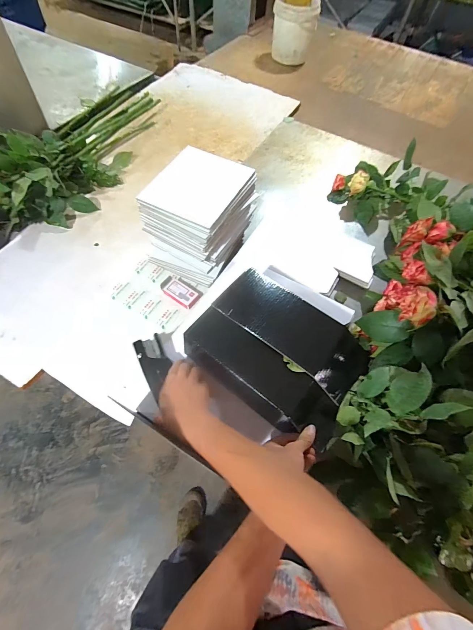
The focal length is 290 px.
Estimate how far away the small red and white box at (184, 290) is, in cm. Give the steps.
Edge pixels: (163, 280), (195, 303)
True size ≈ 8.5 cm
Size in the image = √((195 - 163)² + (303 - 280)²) = 39 px
Distance from the camera = focal length · true size / size in the image = 290 · 8.5 / 39 = 63.2 cm
